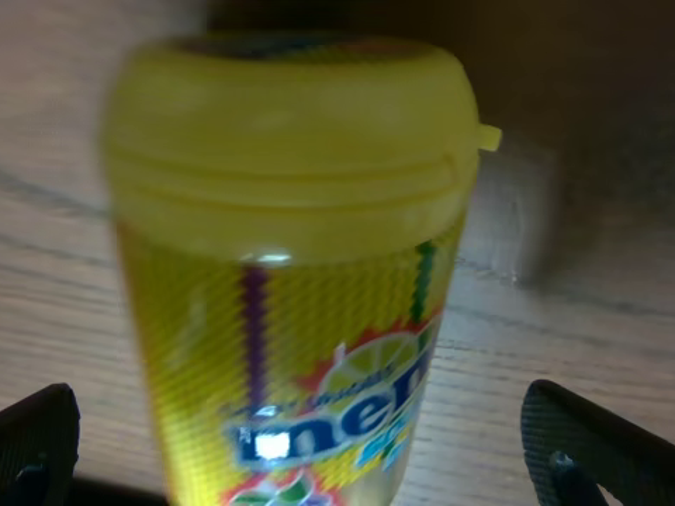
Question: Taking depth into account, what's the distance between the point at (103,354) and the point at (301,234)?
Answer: Around 11.5 centimetres.

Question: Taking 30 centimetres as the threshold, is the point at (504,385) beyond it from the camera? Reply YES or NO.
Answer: NO.

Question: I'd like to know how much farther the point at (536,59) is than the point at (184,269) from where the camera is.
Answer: Around 2.4 centimetres.

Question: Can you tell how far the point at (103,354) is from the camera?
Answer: Around 14.5 centimetres.

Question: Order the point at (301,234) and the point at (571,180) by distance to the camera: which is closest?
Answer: The point at (301,234).

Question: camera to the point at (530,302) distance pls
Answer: Around 11.7 centimetres.

